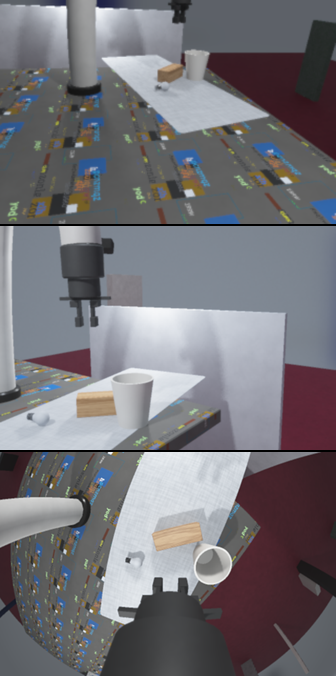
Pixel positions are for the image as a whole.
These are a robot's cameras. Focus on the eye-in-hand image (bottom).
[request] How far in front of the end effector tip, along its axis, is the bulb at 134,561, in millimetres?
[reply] The bulb at 134,561 is 151 mm ahead.
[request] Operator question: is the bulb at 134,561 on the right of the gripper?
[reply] nope
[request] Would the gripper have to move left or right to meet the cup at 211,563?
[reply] Should be right.
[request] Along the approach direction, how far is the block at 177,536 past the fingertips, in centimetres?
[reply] Still 13.9 cm.
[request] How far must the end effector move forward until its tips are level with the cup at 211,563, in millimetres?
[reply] 160 mm in the pointing direction.
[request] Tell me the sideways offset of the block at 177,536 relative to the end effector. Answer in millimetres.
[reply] Should be 14 mm to the right.
